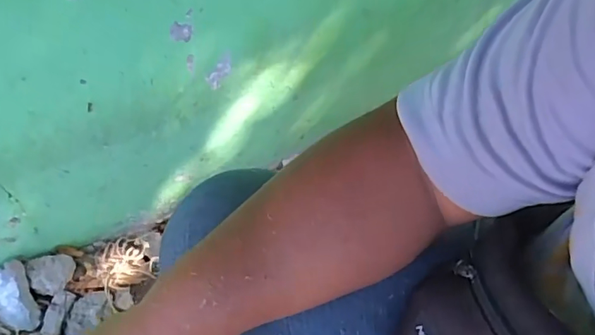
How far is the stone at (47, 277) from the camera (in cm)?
82.3
